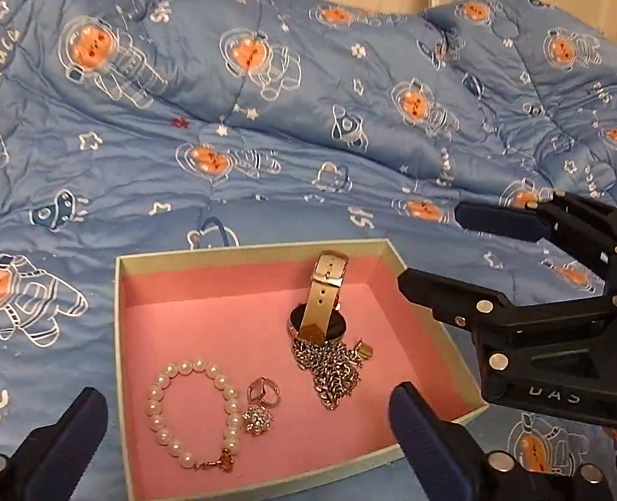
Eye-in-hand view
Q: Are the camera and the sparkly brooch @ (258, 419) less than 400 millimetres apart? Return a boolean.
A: True
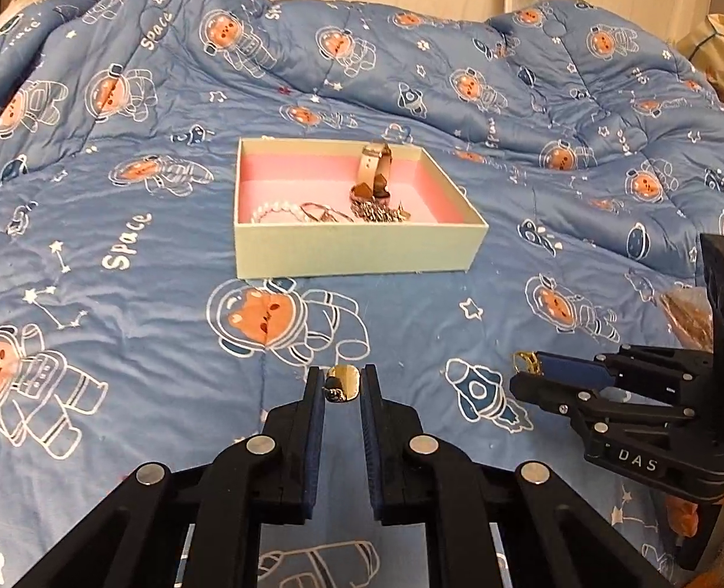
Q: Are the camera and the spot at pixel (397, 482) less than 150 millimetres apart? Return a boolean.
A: True
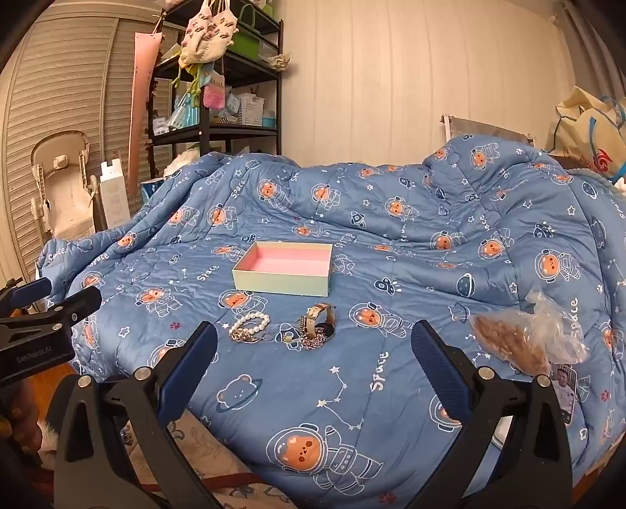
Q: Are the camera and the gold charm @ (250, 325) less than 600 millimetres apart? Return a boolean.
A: True
